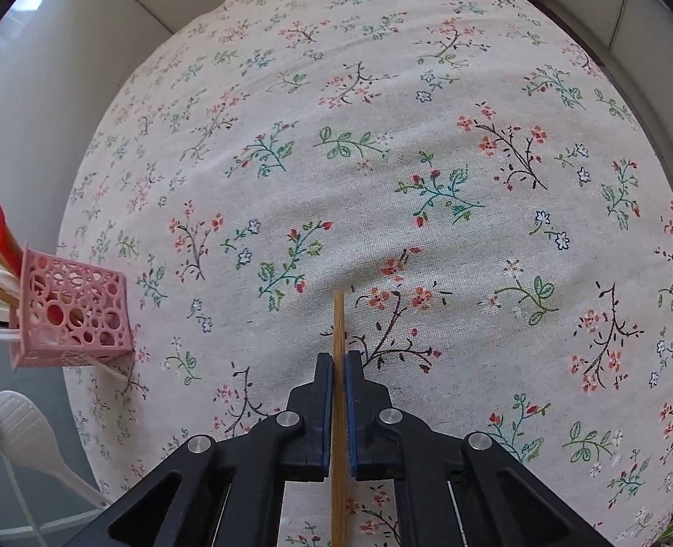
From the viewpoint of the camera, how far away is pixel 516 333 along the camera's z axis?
11.2 cm

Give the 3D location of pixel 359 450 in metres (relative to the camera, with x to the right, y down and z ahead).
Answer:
(0.006, 0.049, 0.069)

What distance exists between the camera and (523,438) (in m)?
0.100

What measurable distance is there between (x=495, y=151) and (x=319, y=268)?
0.115 meters

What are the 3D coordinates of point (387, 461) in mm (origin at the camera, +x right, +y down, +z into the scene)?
(14, 51, 65)

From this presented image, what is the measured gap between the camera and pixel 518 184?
12.2cm

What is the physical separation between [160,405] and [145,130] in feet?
0.944

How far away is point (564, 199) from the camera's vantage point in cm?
11.2

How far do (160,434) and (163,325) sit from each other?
8.6cm

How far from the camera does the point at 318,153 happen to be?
0.160m

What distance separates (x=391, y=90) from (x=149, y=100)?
317mm

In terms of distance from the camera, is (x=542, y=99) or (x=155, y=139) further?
(x=155, y=139)

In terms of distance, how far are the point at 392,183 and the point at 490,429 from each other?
132 millimetres

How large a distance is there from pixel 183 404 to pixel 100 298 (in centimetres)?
10.8

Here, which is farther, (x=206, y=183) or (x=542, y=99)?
(x=206, y=183)

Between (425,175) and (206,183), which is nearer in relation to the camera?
(425,175)

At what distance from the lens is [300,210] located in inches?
6.12

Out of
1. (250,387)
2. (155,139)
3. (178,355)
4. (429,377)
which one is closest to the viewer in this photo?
(429,377)

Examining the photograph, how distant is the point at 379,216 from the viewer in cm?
14.1

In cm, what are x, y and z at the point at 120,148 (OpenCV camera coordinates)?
(-26.8, -16.0, 25.9)

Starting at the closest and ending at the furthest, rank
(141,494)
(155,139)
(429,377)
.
(141,494)
(429,377)
(155,139)

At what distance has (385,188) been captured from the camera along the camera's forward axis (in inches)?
5.64

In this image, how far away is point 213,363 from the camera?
0.510 feet
